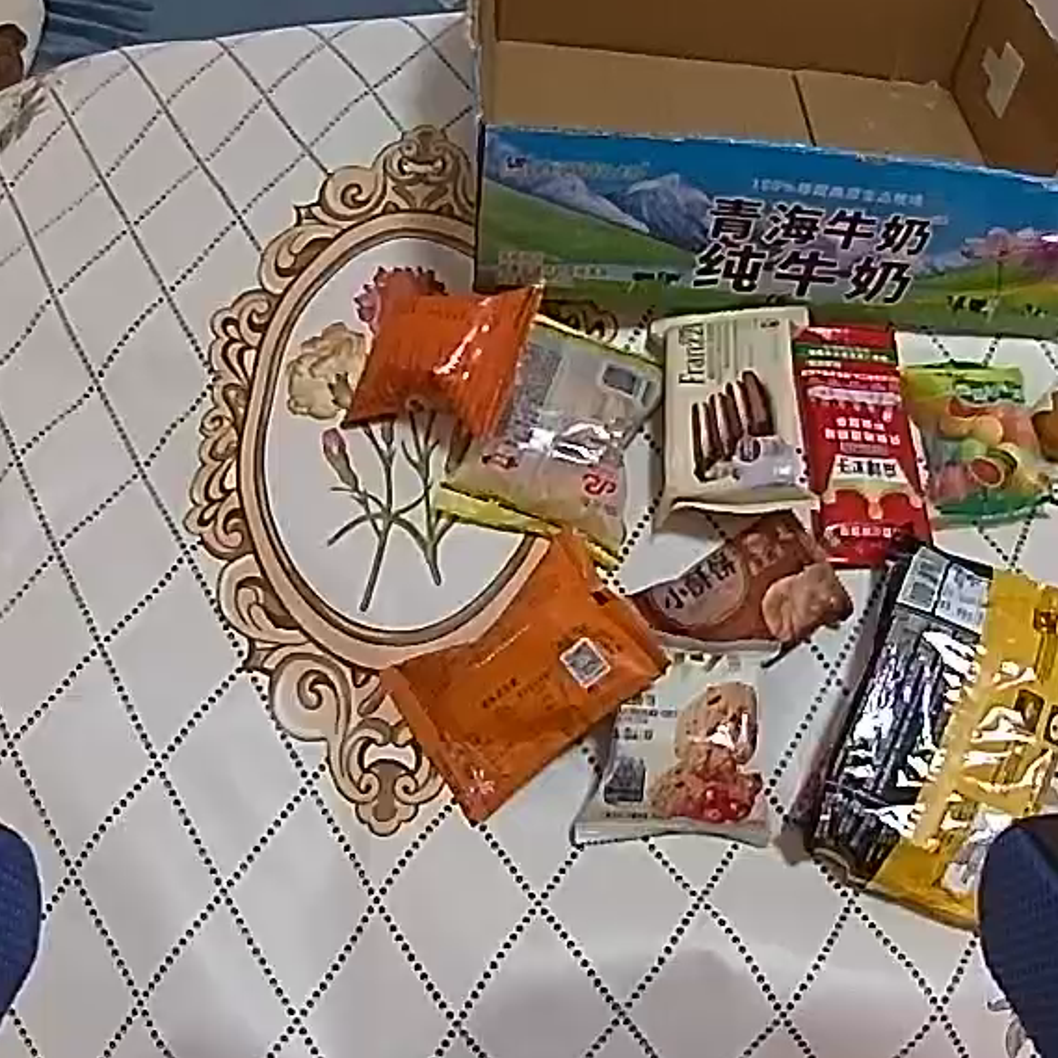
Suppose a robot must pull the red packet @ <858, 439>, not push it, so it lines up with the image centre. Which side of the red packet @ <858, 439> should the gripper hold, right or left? left
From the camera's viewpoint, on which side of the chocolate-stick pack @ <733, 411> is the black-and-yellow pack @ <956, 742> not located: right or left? left
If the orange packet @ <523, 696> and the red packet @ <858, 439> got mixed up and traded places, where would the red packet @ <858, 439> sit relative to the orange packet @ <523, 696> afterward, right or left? left
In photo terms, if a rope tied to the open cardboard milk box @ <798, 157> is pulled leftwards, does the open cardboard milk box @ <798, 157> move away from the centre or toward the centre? toward the centre
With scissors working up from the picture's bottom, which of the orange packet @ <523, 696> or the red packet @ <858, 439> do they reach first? the orange packet
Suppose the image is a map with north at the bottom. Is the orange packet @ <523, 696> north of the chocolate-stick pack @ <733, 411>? yes
